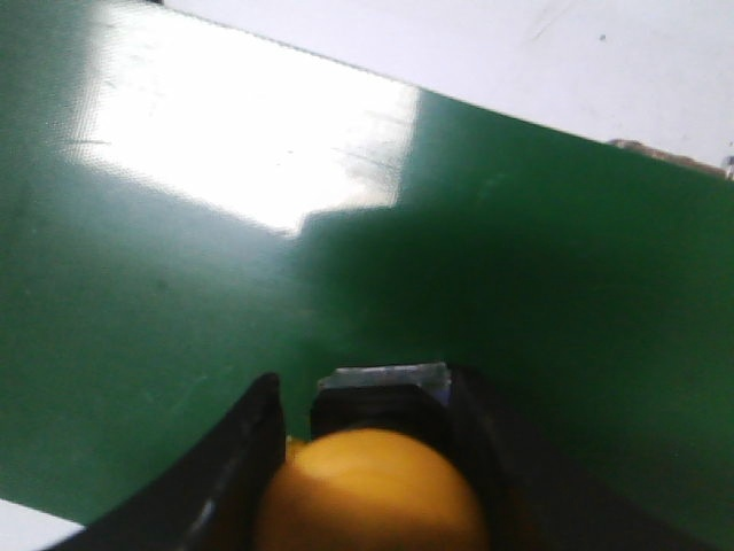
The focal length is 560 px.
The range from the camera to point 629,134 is 23.0 centimetres.
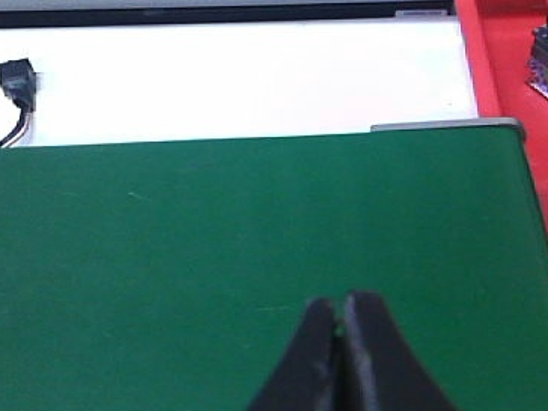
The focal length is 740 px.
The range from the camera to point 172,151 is 37.4 centimetres.
